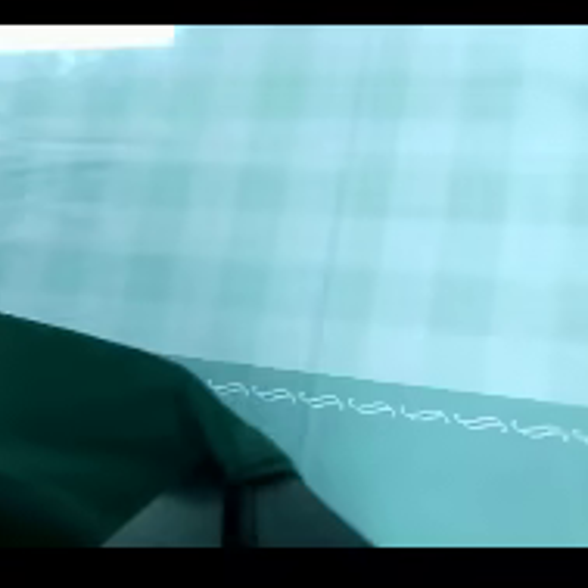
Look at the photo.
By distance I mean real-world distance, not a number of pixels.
- the spot at pixel (135, 256) / the spot at pixel (166, 225) distance: 3.5cm.
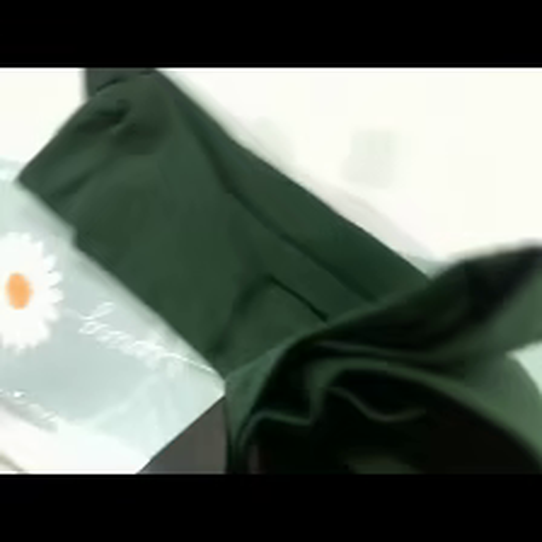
- the spot at pixel (71, 313) / the spot at pixel (73, 407) distance: 9.7cm.
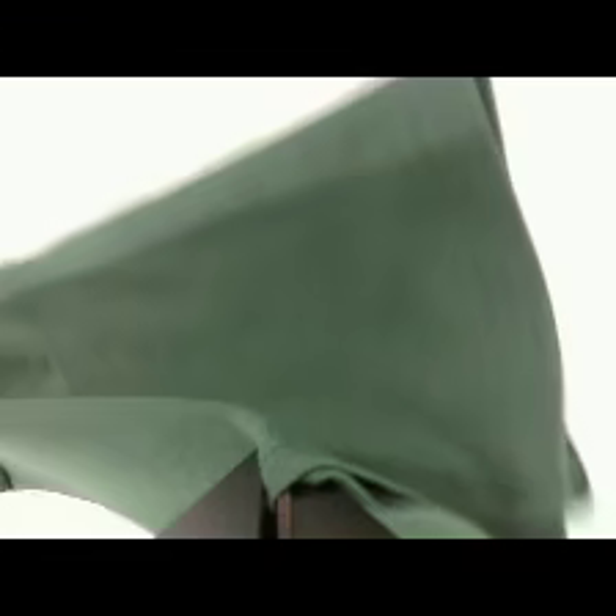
- the spot at pixel (61, 174) / the spot at pixel (570, 152) distance: 25.7cm.
